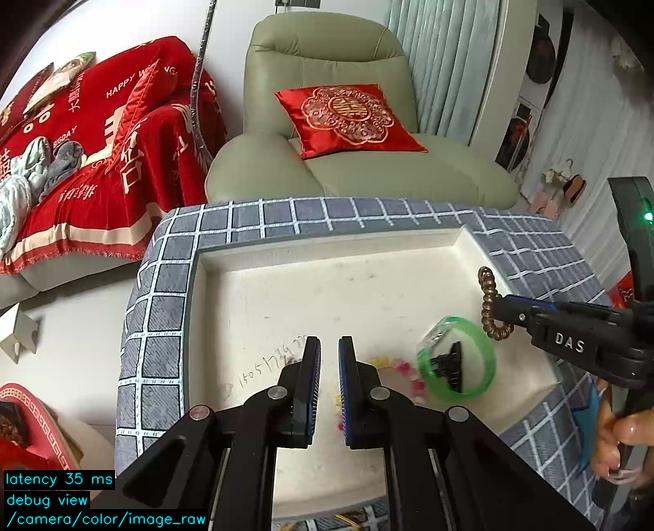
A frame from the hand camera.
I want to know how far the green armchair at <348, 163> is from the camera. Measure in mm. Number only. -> 630
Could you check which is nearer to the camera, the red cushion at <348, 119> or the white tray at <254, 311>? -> white tray
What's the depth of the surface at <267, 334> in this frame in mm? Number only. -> 195
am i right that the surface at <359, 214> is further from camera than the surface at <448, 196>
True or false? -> false
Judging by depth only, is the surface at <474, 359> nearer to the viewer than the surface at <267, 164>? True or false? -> true
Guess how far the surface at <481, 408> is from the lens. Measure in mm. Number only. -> 163
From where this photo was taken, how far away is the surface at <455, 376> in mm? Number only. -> 168
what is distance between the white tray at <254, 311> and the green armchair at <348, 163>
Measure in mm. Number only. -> 554
